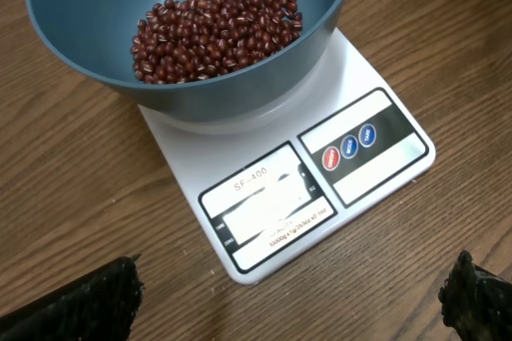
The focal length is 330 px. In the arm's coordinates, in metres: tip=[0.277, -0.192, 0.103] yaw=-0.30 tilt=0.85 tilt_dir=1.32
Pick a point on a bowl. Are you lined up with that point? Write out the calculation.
Bowl: at (85, 13)
Spot straight below the gripper: (307, 288)
Gap right in the picture ≈ -0.127 m
Gap up in the picture ≈ 0.148 m
Picture right, in the arm's axes = (cos(yaw), sin(yaw)) = (cos(-0.30), sin(-0.30)) = (0.955, -0.296)
Picture up, in the arm's axes = (-sin(yaw), cos(yaw)) = (0.296, 0.955)
Move = gap right × picture right + gap up × picture up = -0.127 × (0.955, -0.296) + 0.148 × (0.296, 0.955) = (-0.077, 0.179) m
Target = tip + move = (0.277, -0.192) + (-0.077, 0.179) = (0.200, -0.013) m
Length of the move = √((-0.077)² + 0.179²) = 0.195 m
Lined up (within 0.02 m)? 0.195 ≥ 0.02, so no
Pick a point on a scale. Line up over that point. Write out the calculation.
Scale: at (282, 170)
Spot straight below the gripper: (307, 288)
Gap right in the picture ≈ -0.014 m
Gap up in the picture ≈ 0.069 m
Picture right, in the arm's axes = (cos(yaw), sin(yaw)) = (cos(-0.30), sin(-0.30)) = (0.955, -0.296)
Picture up, in the arm's axes = (-sin(yaw), cos(yaw)) = (0.296, 0.955)
Move = gap right × picture right + gap up × picture up = -0.014 × (0.955, -0.296) + 0.069 × (0.296, 0.955) = (0.007, 0.070) m
Target = tip + move = (0.277, -0.192) + (0.007, 0.070) = (0.284, -0.122) m
Length of the move = √(0.007² + 0.070²) = 0.070 m
Already lined up (within 0.02 m)? 0.070 ≥ 0.02, so no
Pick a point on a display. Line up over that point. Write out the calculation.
Display: at (267, 204)
Spot straight below the gripper: (307, 288)
Gap right in the picture ≈ -0.023 m
Gap up in the picture ≈ 0.047 m
Picture right, in the arm's axes = (cos(yaw), sin(yaw)) = (cos(-0.30), sin(-0.30)) = (0.955, -0.296)
Picture up, in the arm's axes = (-sin(yaw), cos(yaw)) = (0.296, 0.955)
Move = gap right × picture right + gap up × picture up = -0.023 × (0.955, -0.296) + 0.047 × (0.296, 0.955) = (-0.008, 0.052) m
Target = tip + move = (0.277, -0.192) + (-0.008, 0.052) = (0.269, -0.140) m
Length of the move = √((-0.008)² + 0.052²) = 0.053 m
Already lined up (within 0.02 m)? 0.053 ≥ 0.02, so no
